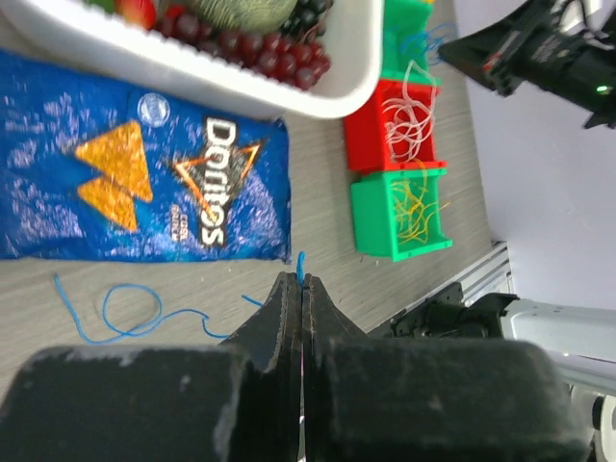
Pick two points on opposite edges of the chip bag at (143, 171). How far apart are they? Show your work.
Actual size: about 16.6 cm
Opposite edges: (141, 262), (146, 90)
Size in the image = sqrt((146 - 141)^2 + (262 - 90)^2) = 172 px
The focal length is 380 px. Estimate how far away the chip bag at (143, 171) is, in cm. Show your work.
Depth = focal length * actual size / size in the image = 380 * 16.6 / 172 = 36.7 cm
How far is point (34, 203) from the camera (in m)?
0.30
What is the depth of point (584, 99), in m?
0.39
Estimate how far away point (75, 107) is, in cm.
31.9
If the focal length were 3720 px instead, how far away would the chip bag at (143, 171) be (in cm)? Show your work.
Depth = focal length * actual size / size in the image = 3720 * 16.6 / 172 = 359.0 cm
